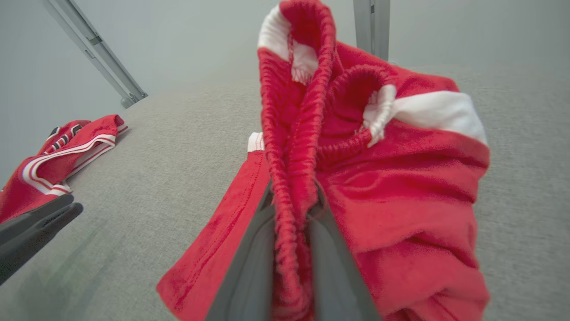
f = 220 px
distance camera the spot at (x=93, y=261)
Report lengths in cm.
20.5

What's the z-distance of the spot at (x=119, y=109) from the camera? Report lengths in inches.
37.5

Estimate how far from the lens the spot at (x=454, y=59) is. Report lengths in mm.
482

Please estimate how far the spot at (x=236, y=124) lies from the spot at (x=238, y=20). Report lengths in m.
0.468

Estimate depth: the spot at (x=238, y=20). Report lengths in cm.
59.9

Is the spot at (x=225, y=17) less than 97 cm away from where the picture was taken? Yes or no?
Yes.

